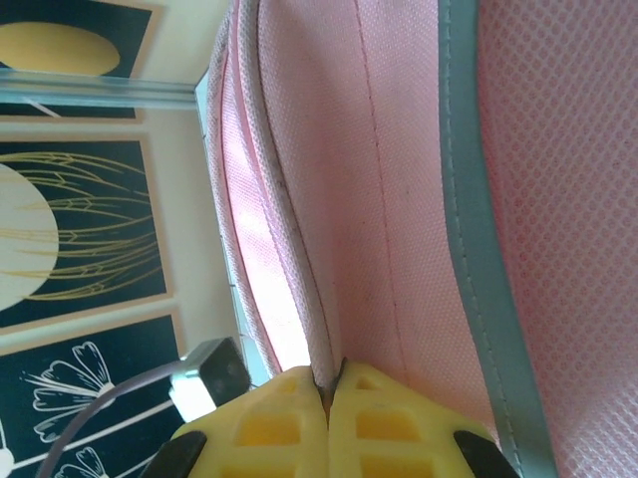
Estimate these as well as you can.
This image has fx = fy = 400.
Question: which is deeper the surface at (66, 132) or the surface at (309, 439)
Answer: surface at (66, 132)

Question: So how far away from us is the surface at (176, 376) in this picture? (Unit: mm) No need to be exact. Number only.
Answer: 257

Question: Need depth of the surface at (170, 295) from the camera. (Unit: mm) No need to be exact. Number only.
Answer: 773

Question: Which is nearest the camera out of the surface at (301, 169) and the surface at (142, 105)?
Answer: surface at (301, 169)

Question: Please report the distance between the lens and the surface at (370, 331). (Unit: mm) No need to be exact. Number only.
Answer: 101

